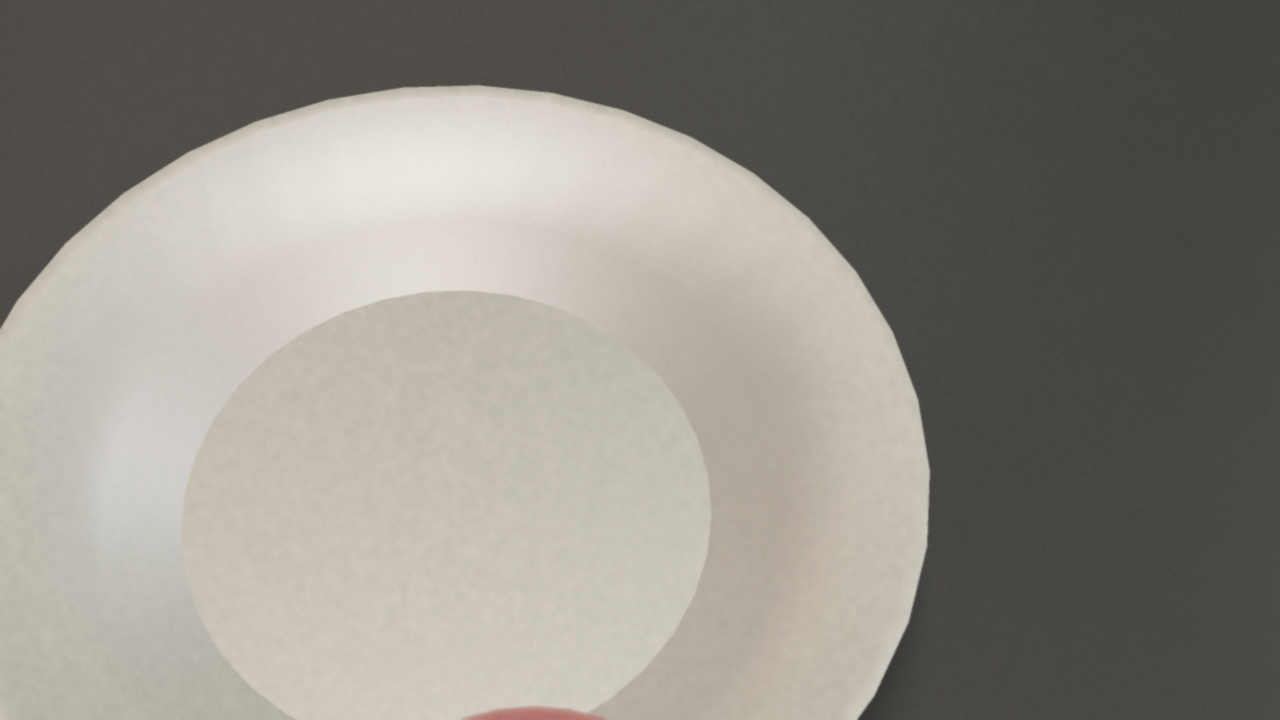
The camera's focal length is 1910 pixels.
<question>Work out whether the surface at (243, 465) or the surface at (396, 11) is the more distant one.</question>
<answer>surface at (396, 11)</answer>
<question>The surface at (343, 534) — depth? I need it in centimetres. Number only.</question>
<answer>34.1</answer>
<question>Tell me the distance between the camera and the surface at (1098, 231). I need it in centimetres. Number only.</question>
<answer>38.8</answer>
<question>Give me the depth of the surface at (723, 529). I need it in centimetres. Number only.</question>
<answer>34.2</answer>
